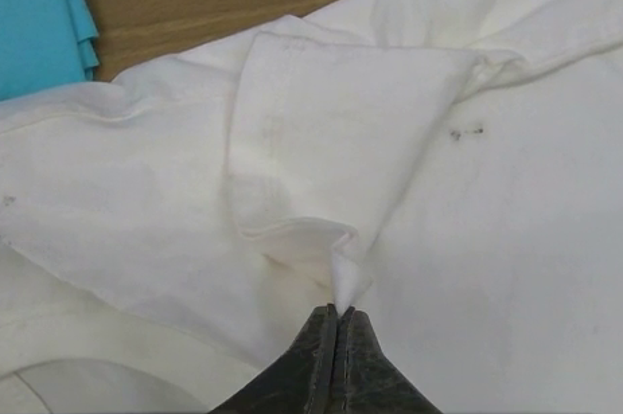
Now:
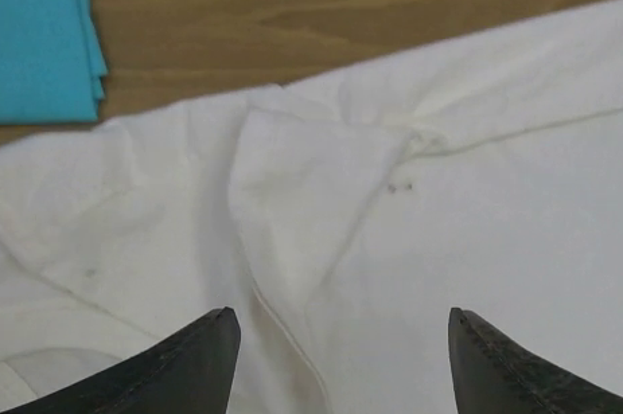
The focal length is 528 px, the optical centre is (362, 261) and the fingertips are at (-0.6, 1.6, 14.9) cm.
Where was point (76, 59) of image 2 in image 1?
[58, 23]
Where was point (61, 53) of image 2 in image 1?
[41, 17]
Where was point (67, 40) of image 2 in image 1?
[46, 3]
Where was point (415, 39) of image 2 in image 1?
out of view
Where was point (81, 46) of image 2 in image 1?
[61, 5]
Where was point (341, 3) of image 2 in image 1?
out of view
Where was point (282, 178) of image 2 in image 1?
[298, 122]
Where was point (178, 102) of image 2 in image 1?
[175, 52]
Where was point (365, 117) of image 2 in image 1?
[409, 39]
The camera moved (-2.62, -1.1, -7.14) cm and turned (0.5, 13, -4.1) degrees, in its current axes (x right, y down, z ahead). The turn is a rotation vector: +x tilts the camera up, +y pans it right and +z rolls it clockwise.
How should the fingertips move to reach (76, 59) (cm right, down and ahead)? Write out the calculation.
In image 1: (58, 23)
Lens distortion: small
Without the rotation = (58, 23) rotated by (-0.5, -13, 4.1) degrees = (-104, -43)
Shift in x = -104 − 76 = -180 px
Pixels from centre = -104 − 362 = -466 px
Depth = (focal length × move right − pixels from centre × move ahead) ÷ shift = (528 × (-2.62) − (-466) × (-7.14)) ÷ (-180) = (-1383.36 − 3327.24) ÷ (-180) = -4710.6 ÷ (-180) = 26.2 cm
Right of the camera ≈ -14.4 cm
Down from the camera ≈ -10.2 cm
From the fingertips = (right, down, depth) − fingertips = (-14.4, -10.2, 26.2) − (-0.6, 1.6, 14.9) = (-13.8, -11.8, 11.3) cm
Is that point where the fingertips would close? no
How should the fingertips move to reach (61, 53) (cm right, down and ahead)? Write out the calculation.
In image 1: (41, 17)
Lens distortion: small
Without the rotation = (41, 17) rotated by (-0.5, -13, 4.1) degrees = (-127, -54)
Shift in x = -127 − 61 = -188 px
Pixels from centre = -127 − 362 = -489 px
Depth = (focal length × move right − pixels from centre × move ahead) ÷ shift = (528 × (-2.62) − (-489) × (-7.14)) ÷ (-188) = (-1383.36 − 3491.46) ÷ (-188) = -4874.82 ÷ (-188) = 25.9 cm
Right of the camera ≈ -15.0 cm
Down from the camera ≈ -10.4 cm
From the fingertips = (right, down, depth) − fingertips = (-15.0, -10.4, 25.9) − (-0.6, 1.6, 14.9) = (-14.4, -12.0, 11.0) cm
Is that point where the fingertips would close? no
